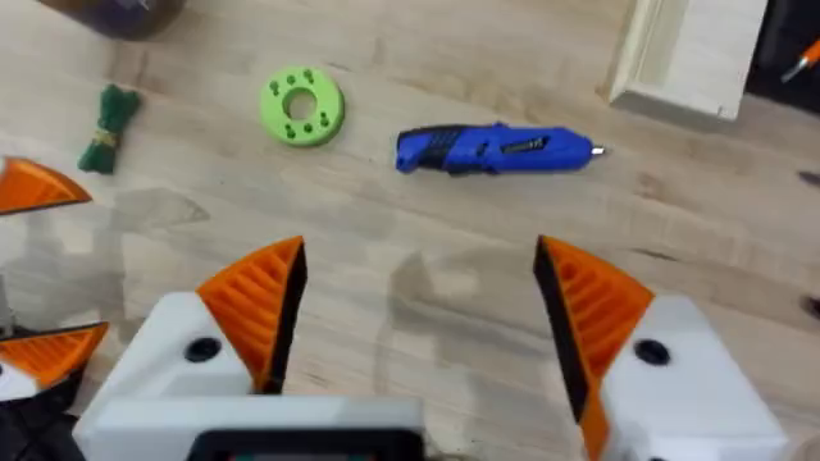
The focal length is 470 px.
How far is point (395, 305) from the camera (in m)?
0.506
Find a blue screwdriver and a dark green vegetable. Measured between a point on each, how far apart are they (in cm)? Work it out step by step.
Blue screwdriver: pixel (493, 146), depth: about 47.7 cm
Dark green vegetable: pixel (108, 126), depth: about 50.6 cm
Difference in the image plane: about 41.3 cm
Depth difference = 50.6 - 47.7 = 2.9 cm
Straight-line distance = sqrt(difference in the image plane^2 + depth difference^2) = sqrt(41.3^2 + 2.9^2) = 41.4 cm
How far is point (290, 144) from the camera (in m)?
0.508
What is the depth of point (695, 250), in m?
0.506
